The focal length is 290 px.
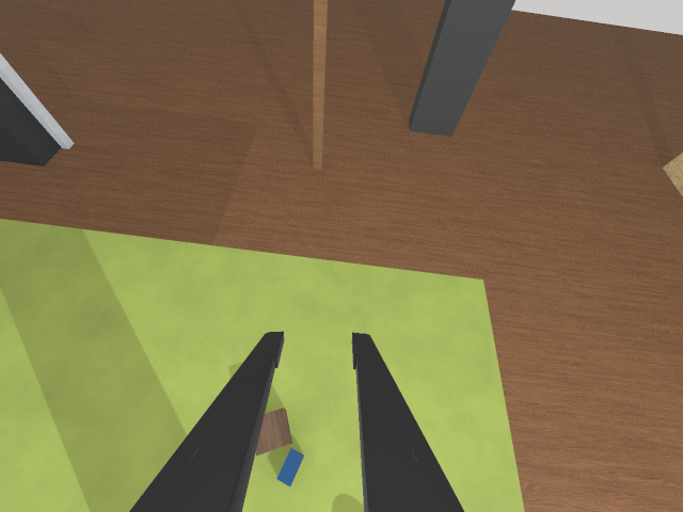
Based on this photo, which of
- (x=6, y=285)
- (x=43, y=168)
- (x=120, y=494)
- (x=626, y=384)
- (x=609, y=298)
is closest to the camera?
(x=120, y=494)

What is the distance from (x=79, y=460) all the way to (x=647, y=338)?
2061mm

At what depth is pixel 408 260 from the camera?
1514 millimetres

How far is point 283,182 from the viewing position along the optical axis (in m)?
1.722

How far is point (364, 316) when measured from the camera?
1.415ft

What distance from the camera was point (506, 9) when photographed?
4.798 ft

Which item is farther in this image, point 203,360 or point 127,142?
point 127,142

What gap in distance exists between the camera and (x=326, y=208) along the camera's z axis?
1.648 meters

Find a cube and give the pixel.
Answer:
[274, 432]

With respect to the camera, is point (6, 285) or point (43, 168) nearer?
point (6, 285)

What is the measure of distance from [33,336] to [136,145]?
5.939 feet

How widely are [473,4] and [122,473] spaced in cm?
207.9

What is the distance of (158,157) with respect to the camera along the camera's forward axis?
1743 mm

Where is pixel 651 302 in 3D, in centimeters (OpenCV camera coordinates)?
(159.6, 23.9, 150.8)

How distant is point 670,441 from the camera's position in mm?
1175

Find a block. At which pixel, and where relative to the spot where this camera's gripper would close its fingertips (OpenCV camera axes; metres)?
(290, 467), offset (-0.046, 0.200, 0.202)

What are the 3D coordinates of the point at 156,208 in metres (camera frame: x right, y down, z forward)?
(-0.980, -0.251, 1.550)

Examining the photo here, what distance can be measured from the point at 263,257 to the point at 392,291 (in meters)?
0.211

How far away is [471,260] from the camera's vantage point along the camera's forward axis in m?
1.548
